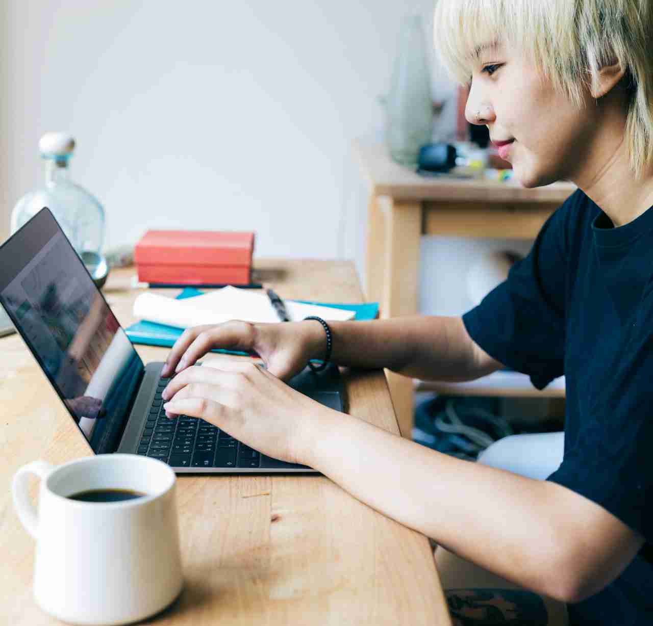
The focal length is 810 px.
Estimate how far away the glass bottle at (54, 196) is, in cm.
132.3
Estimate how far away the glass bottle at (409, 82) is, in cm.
187.5
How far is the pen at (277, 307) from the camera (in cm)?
116.0
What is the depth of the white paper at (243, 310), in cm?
112.9
